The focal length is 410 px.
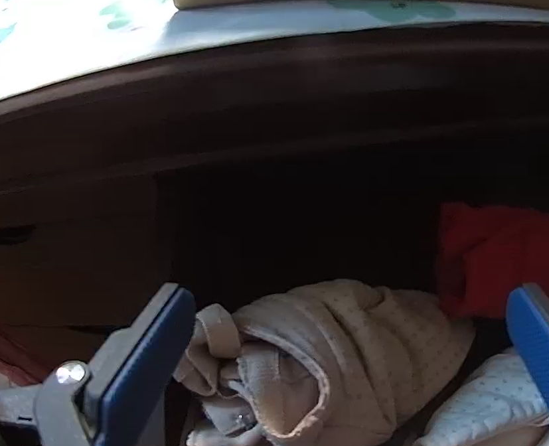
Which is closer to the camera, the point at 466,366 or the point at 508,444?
the point at 508,444

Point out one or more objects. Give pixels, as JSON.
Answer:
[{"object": "open drawer", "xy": [49, 273]}]

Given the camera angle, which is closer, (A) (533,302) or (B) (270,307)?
(A) (533,302)

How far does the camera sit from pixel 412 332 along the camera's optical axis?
15.2 centimetres

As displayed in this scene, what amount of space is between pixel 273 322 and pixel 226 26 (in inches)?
4.01

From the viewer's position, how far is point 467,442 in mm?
103

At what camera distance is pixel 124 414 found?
7.0 cm

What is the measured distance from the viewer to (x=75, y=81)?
121 mm

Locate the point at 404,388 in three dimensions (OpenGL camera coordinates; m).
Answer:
(0.046, -0.063, -0.139)

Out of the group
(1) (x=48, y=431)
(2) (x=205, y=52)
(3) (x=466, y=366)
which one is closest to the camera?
(1) (x=48, y=431)

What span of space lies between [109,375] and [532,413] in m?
0.117

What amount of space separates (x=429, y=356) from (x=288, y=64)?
11.9cm

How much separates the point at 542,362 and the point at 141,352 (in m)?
0.091

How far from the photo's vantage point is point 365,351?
13.8 cm

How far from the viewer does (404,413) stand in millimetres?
135

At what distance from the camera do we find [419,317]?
0.156 m

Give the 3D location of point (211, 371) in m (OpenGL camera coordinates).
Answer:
(-0.023, -0.050, -0.132)

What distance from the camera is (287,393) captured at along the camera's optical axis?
125 millimetres
